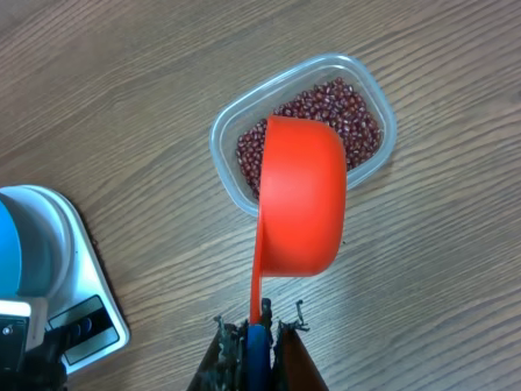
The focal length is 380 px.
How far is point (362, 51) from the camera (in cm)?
40.7
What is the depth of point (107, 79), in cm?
45.6
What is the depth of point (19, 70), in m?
0.480
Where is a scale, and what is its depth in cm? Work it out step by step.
Location: (83, 307)
Edge pixels: (26, 185), (99, 358)
Size in the image = sqrt((99 - 26)^2 + (358 - 185)^2) = 188 px
Physical size: about 20.7 cm
Distance from the camera = focal length * physical size / size in the image = 380 * 20.7 / 188 = 41.8 cm
